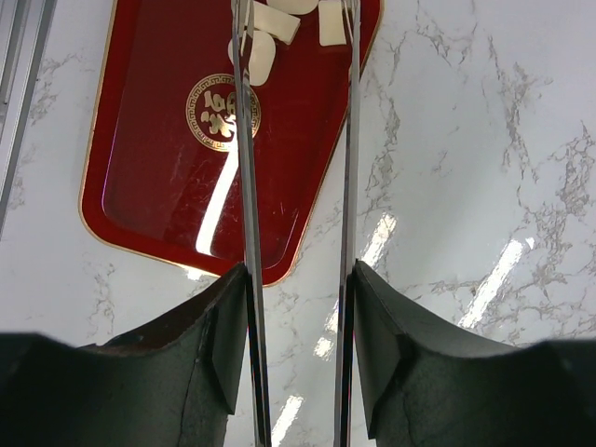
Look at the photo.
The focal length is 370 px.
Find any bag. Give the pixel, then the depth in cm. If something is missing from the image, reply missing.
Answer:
missing
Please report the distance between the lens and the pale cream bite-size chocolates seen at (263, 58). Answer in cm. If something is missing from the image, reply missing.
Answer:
24.5 centimeters
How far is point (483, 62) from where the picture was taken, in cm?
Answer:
26.7 centimeters
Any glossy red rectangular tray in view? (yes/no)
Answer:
yes
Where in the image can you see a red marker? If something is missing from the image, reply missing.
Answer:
missing
